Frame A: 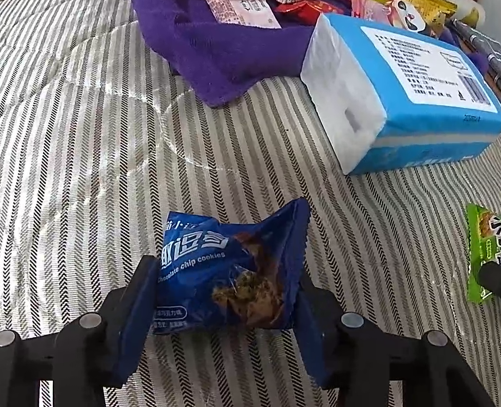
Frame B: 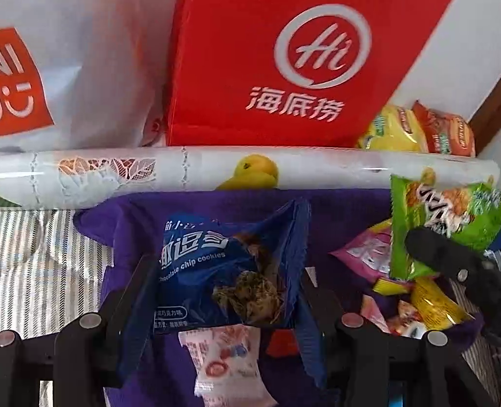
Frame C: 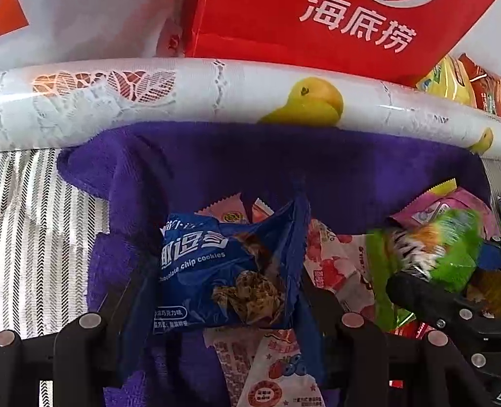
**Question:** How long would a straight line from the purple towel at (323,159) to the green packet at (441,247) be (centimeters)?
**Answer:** Approx. 9.9 cm

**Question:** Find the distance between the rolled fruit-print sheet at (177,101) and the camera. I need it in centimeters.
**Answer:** Approx. 14.5 cm

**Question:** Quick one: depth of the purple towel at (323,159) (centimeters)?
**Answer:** Approx. 20.1 cm

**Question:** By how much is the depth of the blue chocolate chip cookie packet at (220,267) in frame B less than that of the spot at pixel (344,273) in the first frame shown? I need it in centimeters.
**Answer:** 3.7 cm

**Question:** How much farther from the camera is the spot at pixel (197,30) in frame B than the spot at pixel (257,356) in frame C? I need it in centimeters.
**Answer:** 6.7 cm

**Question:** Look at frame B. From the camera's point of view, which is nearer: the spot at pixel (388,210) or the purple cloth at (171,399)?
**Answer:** The purple cloth at (171,399)

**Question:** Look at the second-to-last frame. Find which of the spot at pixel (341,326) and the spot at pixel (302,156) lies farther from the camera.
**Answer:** The spot at pixel (302,156)

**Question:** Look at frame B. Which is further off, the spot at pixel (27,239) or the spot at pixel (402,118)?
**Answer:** The spot at pixel (402,118)

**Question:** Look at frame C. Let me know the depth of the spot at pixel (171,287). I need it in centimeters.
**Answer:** Approx. 10.6 cm

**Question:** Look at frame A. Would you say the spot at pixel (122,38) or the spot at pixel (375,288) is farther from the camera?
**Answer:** The spot at pixel (122,38)

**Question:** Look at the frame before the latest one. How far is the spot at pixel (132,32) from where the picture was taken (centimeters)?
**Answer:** Approx. 18.8 cm

